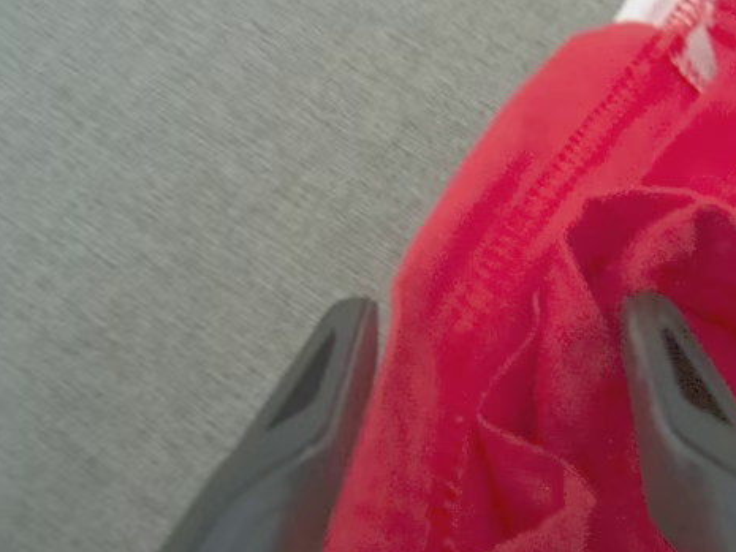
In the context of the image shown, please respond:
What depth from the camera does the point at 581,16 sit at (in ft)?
0.685

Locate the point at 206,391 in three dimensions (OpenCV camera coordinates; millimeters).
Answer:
(-37, 27, 194)

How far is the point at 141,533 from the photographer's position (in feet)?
0.616

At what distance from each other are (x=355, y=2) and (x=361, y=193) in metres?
0.061

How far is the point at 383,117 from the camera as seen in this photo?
209 mm

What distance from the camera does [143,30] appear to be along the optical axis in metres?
0.237

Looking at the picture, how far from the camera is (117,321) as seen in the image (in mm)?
206

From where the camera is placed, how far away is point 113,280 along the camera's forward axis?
21.0cm

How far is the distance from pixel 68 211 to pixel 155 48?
0.169ft

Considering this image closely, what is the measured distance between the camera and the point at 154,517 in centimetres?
18.8

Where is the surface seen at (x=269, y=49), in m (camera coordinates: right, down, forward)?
(-0.026, -0.062, 0.225)

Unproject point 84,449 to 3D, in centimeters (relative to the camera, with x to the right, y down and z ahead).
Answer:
(-6.5, 4.1, 19.8)

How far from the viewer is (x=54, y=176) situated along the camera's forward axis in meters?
0.225

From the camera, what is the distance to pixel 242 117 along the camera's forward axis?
0.218 m
